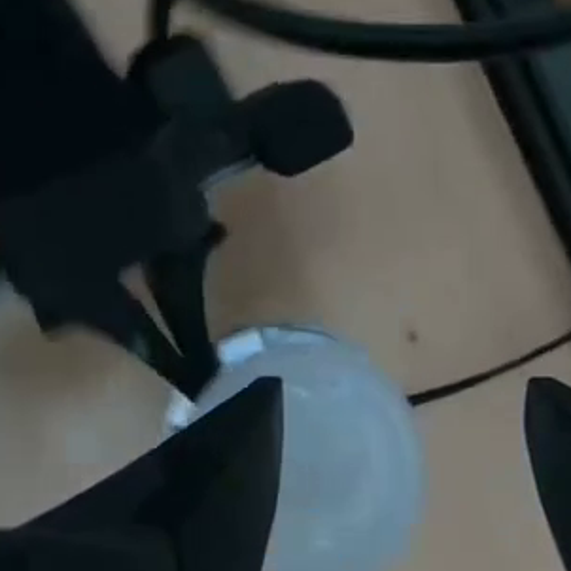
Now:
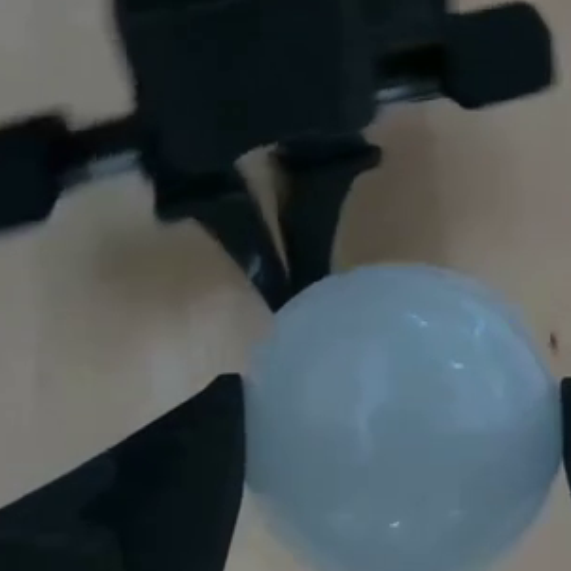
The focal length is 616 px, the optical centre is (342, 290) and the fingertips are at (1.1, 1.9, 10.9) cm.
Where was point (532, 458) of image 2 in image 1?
[416, 464]
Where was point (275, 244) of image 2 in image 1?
[158, 327]
